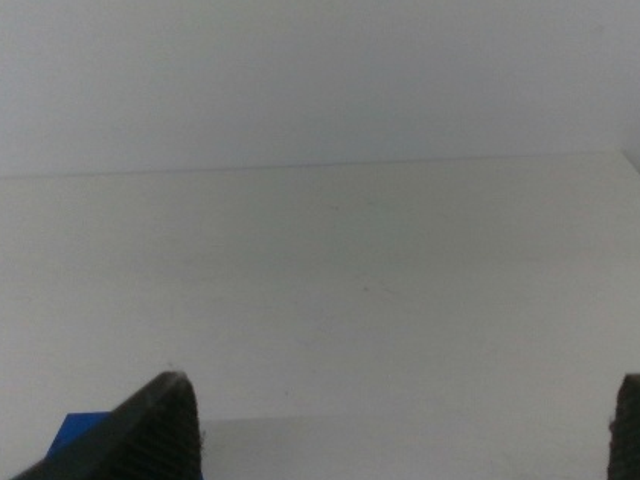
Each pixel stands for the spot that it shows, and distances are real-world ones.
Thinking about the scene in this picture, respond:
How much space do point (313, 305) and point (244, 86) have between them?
10.34 inches

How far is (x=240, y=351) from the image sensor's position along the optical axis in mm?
425

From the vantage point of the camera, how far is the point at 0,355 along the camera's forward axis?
1.448 feet

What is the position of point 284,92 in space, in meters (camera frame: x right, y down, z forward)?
(-0.033, -0.136, 0.637)

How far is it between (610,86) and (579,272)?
0.758 feet

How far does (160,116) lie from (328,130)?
0.156 metres

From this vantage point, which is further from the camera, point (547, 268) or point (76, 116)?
point (76, 116)

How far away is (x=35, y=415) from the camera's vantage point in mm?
391

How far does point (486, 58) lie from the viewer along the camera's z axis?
0.610 metres

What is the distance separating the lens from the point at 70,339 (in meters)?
0.450

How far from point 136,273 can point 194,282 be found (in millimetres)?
48

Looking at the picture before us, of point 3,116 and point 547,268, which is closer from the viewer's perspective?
point 547,268

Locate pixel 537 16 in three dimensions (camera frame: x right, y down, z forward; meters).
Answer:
(0.189, -0.195, 0.589)

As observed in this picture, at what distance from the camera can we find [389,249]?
52.1cm

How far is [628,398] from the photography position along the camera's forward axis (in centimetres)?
10.7

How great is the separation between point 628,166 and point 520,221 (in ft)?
0.529

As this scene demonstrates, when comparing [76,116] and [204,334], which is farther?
[76,116]

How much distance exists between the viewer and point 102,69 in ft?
2.091

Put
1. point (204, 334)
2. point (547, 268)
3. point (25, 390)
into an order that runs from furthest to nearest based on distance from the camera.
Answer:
point (547, 268), point (204, 334), point (25, 390)

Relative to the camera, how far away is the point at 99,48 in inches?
24.73

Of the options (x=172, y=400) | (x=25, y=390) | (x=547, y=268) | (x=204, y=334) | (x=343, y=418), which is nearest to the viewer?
(x=172, y=400)

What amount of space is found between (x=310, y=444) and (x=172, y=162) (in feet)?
1.290

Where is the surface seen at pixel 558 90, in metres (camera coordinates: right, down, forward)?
(0.219, -0.137, 0.620)
